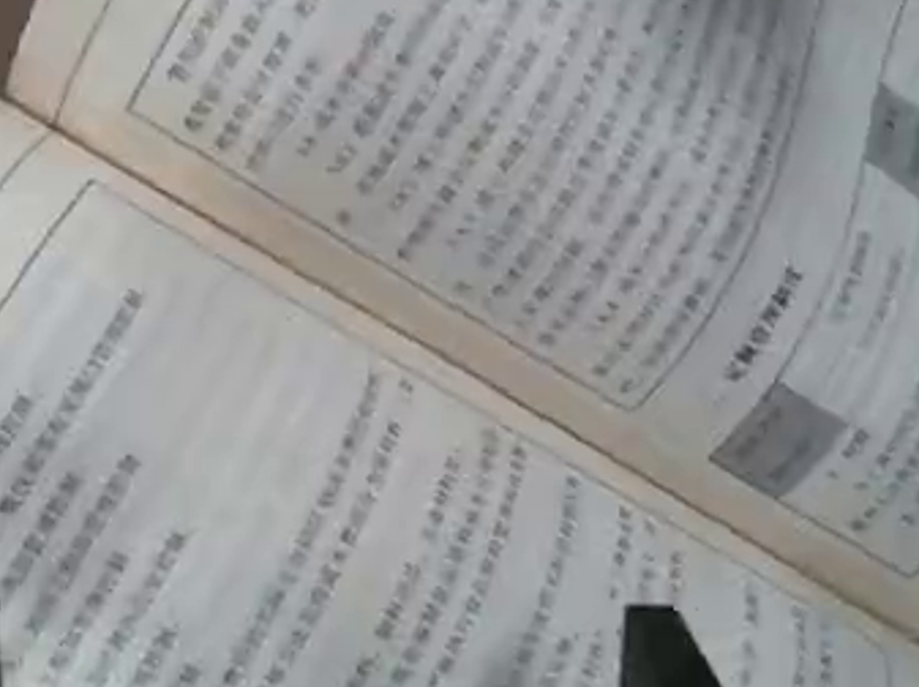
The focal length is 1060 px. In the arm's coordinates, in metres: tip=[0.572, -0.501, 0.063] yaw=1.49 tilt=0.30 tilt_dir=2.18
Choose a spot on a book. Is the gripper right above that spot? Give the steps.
Book: at (505, 214)
Going straight down, the gripper lands at: (292, 581)
Offset right in the picture: about 0.043 m
Offset up in the picture: about 0.066 m
Picture right, in the arm's axes = (cos(yaw), sin(yaw)) = (cos(1.49), sin(1.49)) = (0.081, 0.997)
Picture up, in the arm's axes = (-sin(yaw), cos(yaw)) = (-0.997, 0.081)
Move = offset right * picture right + offset up * picture up = 0.043 * (0.081, 0.997) + 0.066 * (-0.997, 0.081) = (-0.062, 0.048) m
New position = tip + move = (0.572, -0.501) + (-0.062, 0.048) = (0.510, -0.453) m
Length of the move = sqrt((-0.062)^2 + 0.048^2) = 0.078 m
Lined up (within 0.02 m)? 0.078 >= 0.02, so no
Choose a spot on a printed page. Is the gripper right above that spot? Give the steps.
Printed page: at (754, 164)
Going straight down, the gripper lands at: (292, 581)
Offset right in the picture: about 0.096 m
Offset up in the picture: about 0.077 m
Picture right, in the arm's axes = (cos(yaw), sin(yaw)) = (cos(1.49), sin(1.49)) = (0.081, 0.997)
Picture up, in the arm's axes = (-sin(yaw), cos(yaw)) = (-0.997, 0.081)
Move = offset right * picture right + offset up * picture up = 0.096 * (0.081, 0.997) + 0.077 * (-0.997, 0.081) = (-0.069, 0.102) m
New position = tip + move = (0.572, -0.501) + (-0.069, 0.102) = (0.503, -0.399) m
Length of the move = sqrt((-0.069)^2 + 0.102^2) = 0.123 m
Lined up (within 0.02 m)? 0.123 >= 0.02, so no
